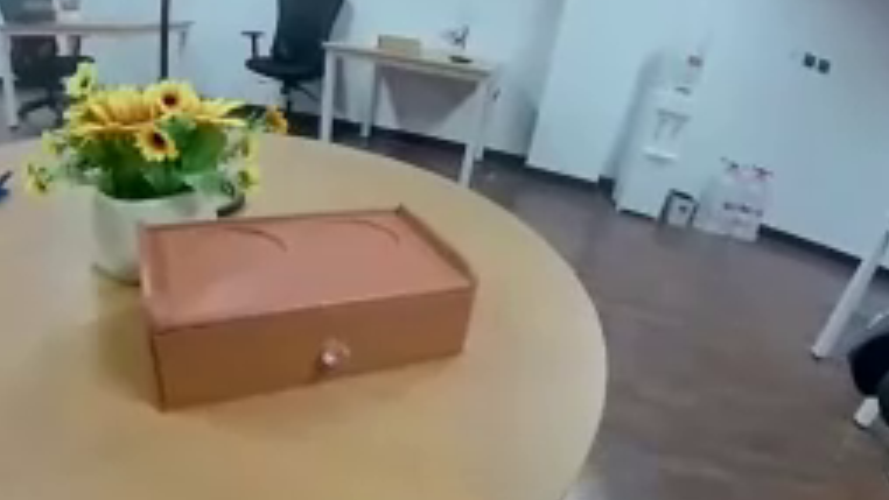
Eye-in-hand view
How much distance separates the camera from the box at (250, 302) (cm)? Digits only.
33.7
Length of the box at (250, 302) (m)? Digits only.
0.236
